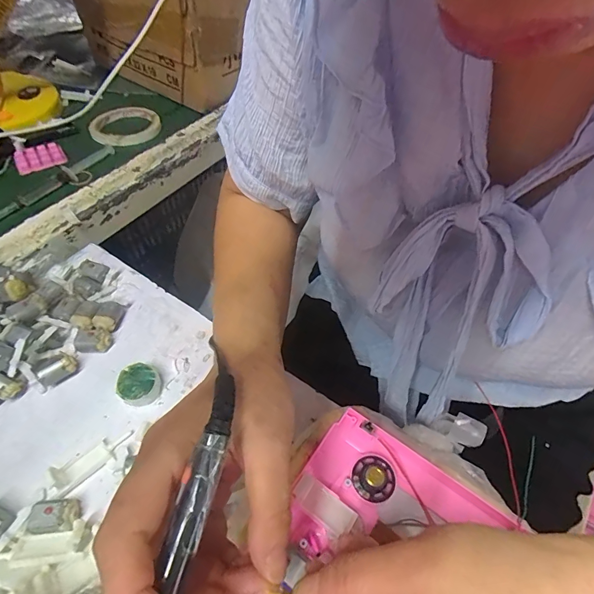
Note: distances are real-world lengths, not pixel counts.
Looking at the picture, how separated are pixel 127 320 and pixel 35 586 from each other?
20.5 cm

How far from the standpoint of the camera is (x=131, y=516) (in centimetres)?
14.1

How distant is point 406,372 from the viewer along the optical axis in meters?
0.296

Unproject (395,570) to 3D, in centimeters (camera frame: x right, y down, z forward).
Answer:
(4.0, 11.1, 15.3)

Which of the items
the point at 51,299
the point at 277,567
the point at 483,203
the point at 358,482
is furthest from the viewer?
the point at 51,299

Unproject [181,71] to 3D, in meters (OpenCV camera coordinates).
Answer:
(-0.176, -0.344, 0.576)

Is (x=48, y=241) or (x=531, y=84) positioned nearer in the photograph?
(x=531, y=84)

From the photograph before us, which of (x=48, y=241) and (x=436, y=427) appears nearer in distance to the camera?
(x=436, y=427)

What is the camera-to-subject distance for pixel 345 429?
26.5 centimetres

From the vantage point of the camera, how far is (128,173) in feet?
1.572

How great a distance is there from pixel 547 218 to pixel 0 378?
394mm

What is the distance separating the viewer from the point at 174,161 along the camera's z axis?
0.515m

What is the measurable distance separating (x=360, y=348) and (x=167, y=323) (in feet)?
0.629

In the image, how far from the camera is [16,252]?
1.302ft

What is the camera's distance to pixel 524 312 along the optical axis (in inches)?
8.71

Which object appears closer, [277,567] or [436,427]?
[277,567]

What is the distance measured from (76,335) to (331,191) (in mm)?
260

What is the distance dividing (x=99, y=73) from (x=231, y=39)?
279 mm

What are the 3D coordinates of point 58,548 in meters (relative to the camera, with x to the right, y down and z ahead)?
(-0.155, 0.164, 0.245)

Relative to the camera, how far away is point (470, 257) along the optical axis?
234mm

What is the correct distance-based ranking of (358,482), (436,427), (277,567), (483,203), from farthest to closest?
(436,427)
(358,482)
(483,203)
(277,567)

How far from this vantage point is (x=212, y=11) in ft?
1.719

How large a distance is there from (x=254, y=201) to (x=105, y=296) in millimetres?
175
